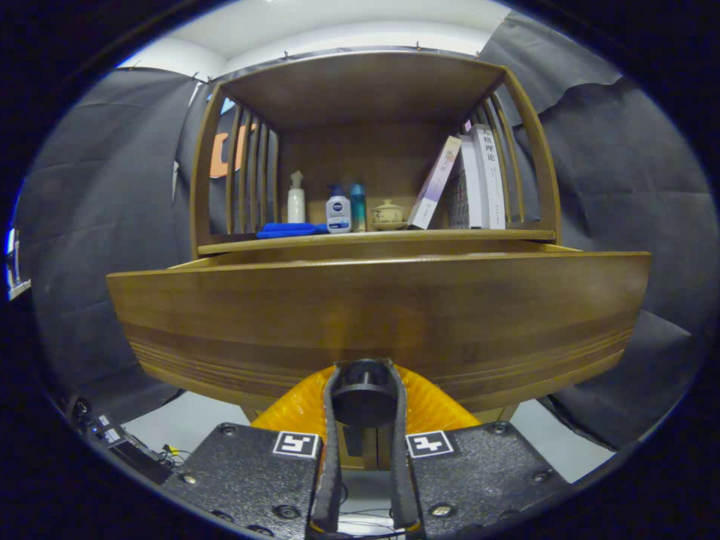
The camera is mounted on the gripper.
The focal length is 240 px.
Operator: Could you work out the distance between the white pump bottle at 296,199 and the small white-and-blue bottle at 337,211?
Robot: 11.4 cm
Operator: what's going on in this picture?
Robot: a robot gripper is in front of a wooden cabinet with its drawer pulled open, and bottles, books and a few other items sit on the shelf above.
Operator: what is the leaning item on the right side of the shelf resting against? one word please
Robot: books
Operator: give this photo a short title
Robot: gripper at a wooden cabinet
